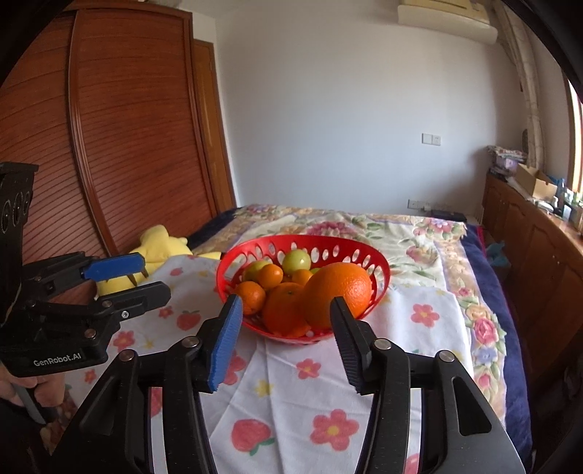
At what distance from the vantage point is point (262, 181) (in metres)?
2.224

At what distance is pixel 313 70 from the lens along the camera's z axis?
146.0 cm

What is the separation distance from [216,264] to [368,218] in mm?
923

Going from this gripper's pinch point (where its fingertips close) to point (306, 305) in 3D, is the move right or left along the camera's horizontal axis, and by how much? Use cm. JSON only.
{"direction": "right", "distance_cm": 2.2}

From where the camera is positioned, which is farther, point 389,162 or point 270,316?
point 389,162

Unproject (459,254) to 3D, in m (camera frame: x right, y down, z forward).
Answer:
(0.807, 0.059, 0.812)

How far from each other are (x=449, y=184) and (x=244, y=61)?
2158 millimetres

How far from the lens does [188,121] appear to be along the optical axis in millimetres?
987

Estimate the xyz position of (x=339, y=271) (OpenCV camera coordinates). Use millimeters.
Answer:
(59, 33, 241)

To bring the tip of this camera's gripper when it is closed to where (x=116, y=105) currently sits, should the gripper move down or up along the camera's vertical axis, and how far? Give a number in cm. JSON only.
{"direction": "up", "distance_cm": 58.8}

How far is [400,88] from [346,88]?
0.442 m

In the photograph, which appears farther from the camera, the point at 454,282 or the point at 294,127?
the point at 294,127

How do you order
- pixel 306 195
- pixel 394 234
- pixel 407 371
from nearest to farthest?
1. pixel 407 371
2. pixel 394 234
3. pixel 306 195

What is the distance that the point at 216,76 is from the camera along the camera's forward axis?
1.716m

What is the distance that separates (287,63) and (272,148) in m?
0.843

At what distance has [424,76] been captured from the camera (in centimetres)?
113.5

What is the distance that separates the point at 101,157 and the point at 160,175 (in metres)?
0.330

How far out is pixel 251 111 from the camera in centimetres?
185.3

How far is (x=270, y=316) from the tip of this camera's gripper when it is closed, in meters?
0.165

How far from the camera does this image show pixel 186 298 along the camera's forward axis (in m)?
0.410

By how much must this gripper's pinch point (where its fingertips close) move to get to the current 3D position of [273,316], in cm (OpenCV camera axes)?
(-1.7, 6.0, 14.8)

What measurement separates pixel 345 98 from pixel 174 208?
152.2 cm

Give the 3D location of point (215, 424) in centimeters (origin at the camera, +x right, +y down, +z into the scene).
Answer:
(-8.7, 22.5, 19.6)

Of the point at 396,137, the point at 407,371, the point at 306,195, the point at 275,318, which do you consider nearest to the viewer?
the point at 407,371

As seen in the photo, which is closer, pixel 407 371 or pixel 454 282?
pixel 407 371

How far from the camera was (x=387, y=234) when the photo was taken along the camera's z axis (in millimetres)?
1035

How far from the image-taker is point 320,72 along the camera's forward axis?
1451 millimetres
